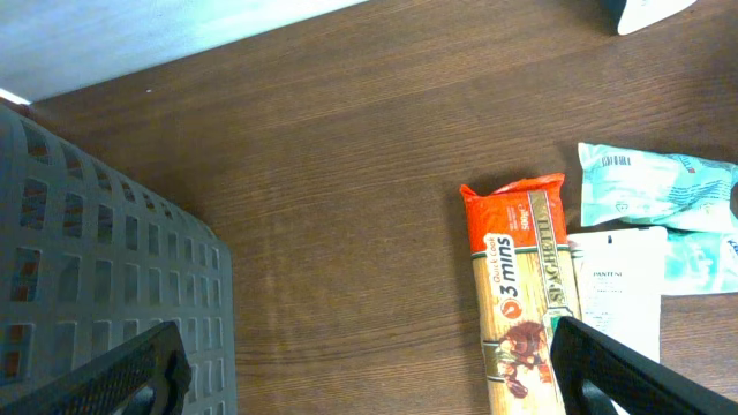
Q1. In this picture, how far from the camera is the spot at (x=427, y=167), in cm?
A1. It's roughly 40.2 centimeters from the lens.

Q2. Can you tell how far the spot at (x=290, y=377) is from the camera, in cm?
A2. Approximately 37.4 centimeters.

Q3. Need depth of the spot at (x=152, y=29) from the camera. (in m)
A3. About 0.471 meters.

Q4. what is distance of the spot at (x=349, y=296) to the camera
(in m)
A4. The depth is 0.383 meters.

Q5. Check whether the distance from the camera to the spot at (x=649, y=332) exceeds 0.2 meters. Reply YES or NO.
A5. YES

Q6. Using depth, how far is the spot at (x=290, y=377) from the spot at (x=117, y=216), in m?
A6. Just about 0.231 meters.

